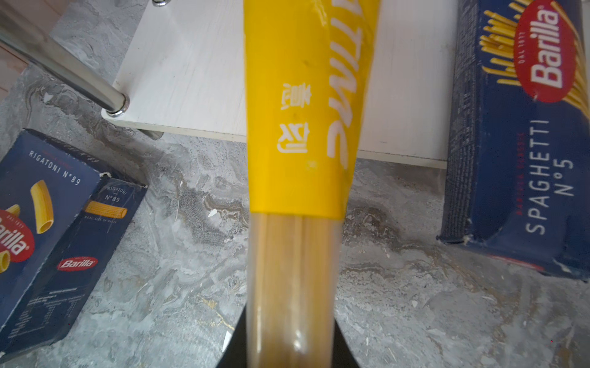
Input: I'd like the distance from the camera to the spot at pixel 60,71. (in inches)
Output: 7.3
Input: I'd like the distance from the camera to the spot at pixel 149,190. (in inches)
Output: 11.2
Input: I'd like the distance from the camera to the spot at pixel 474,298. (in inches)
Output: 7.8
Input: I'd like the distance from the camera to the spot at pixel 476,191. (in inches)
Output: 5.2
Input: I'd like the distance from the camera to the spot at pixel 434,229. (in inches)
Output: 8.6
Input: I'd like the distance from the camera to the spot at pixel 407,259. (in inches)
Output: 8.5
